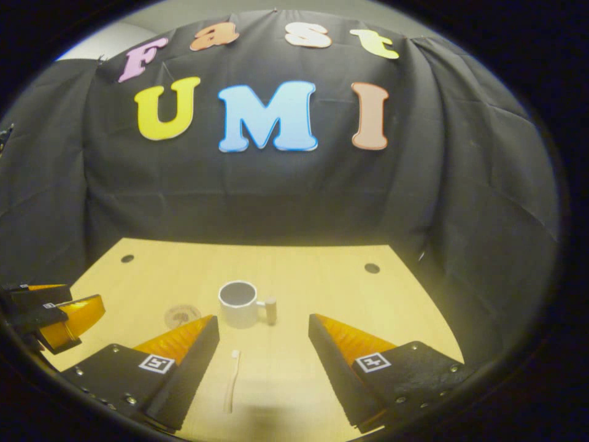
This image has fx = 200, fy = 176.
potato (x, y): not visible
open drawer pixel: not in view
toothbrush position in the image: 232,380
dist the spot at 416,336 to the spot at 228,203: 81 centimeters
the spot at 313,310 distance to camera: 45 centimeters
